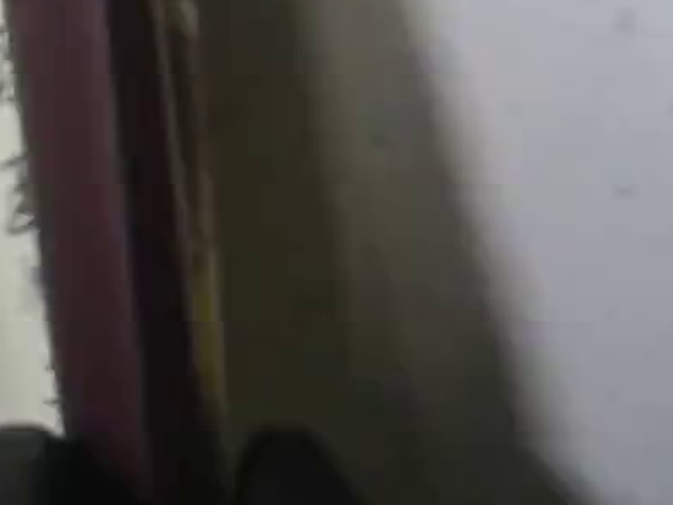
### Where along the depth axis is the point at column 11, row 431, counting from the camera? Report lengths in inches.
4.5 in

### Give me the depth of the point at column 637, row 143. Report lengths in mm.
101 mm

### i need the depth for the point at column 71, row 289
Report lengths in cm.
11.0 cm

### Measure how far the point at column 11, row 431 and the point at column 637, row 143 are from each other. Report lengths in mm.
49 mm

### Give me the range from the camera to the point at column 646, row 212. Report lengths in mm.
101 mm

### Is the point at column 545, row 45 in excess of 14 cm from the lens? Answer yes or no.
no

